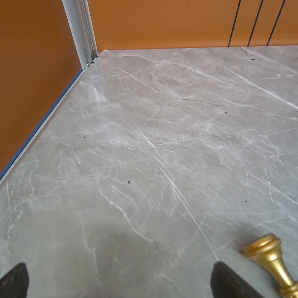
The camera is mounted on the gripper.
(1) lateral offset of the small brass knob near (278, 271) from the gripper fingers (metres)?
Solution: Right: 0.122 metres
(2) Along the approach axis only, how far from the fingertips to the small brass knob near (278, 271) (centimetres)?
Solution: Approx. 3.4 centimetres
